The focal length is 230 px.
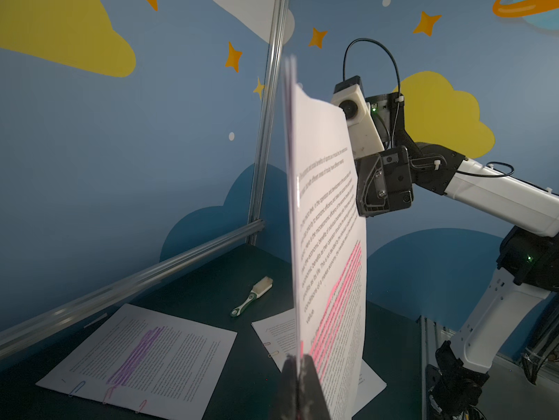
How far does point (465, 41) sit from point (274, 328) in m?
0.84

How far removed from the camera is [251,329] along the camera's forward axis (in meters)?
0.60

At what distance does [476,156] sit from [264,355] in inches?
28.78

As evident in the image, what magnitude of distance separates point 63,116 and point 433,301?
39.27 inches

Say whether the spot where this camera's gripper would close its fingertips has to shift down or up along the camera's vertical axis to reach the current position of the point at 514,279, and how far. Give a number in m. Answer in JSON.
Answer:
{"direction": "down", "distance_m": 0.051}

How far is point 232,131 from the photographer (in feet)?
2.49

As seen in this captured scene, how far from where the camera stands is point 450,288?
0.68 m

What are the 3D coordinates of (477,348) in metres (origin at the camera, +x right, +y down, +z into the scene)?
(0.384, 0.249, 0.406)

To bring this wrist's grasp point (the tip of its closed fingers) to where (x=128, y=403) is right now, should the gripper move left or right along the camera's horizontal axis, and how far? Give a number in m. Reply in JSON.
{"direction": "left", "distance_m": 0.274}

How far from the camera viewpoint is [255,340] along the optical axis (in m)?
0.57

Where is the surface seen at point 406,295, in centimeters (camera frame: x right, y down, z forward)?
(43.5, 27.4, 75.0)

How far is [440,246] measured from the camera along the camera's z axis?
681 millimetres

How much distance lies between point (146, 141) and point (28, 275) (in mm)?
308

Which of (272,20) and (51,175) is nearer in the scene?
(51,175)

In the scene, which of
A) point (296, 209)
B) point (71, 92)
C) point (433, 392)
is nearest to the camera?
point (296, 209)

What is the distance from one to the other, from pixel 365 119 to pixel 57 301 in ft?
2.08

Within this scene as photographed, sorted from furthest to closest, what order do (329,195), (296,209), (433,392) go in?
(433,392) > (329,195) > (296,209)

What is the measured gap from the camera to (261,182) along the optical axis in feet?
3.05

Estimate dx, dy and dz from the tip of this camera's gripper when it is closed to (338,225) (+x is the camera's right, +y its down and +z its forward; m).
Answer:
(0.029, -0.048, 0.049)

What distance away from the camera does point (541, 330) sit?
0.56m

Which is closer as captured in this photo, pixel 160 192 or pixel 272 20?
pixel 160 192

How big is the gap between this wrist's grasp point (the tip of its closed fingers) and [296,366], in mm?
11

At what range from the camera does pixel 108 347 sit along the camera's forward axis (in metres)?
0.50

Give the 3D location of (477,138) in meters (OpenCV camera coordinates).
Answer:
(0.528, -0.177, 0.602)

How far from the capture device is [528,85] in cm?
54.1

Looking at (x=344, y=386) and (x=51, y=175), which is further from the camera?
(x=51, y=175)

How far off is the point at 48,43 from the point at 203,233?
1.643ft
